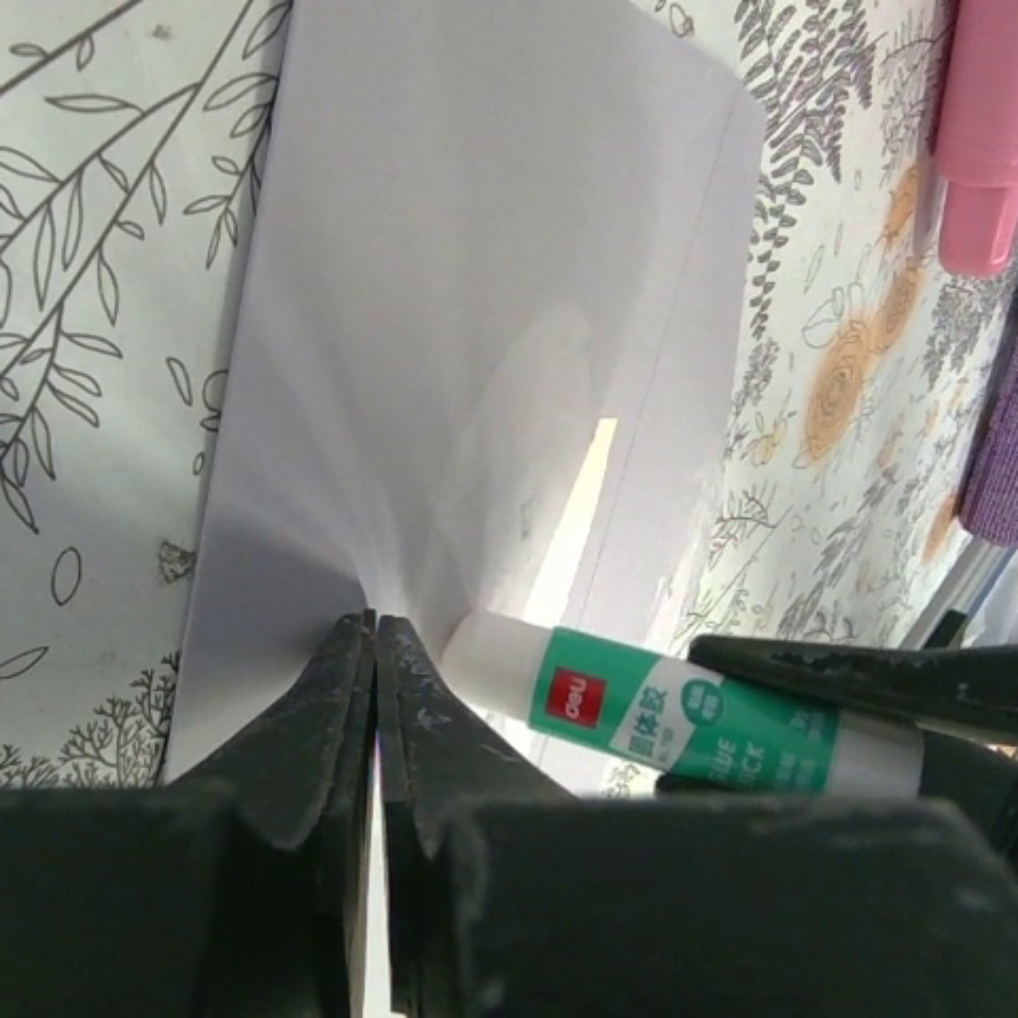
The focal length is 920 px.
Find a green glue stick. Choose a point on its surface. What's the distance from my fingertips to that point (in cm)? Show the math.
Where the fingertips would meet: pixel (374, 634), depth ~ 14.9 cm
Green glue stick: pixel (605, 694), depth ~ 15.4 cm
Ahead = object depth - fingertip depth = 15.4 - 14.9 = 0.5 cm
Right of the fingertips ~ 3.9 cm
Down from the fingertips ~ 1.1 cm
Straight-line distance = sqrt(ahead**2 + right**2 + down**2) = sqrt(0.5**2 + 3.9**2 + 1.1**2) = 4.1 cm
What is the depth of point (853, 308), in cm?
26.6
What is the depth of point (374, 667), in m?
0.12
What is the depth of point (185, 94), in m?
0.10
